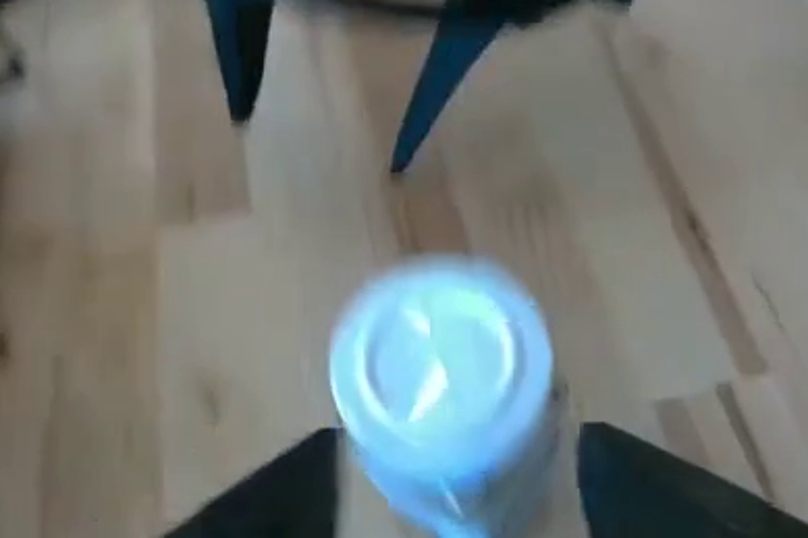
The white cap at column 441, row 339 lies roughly 2.0 centimeters from the fingertips.
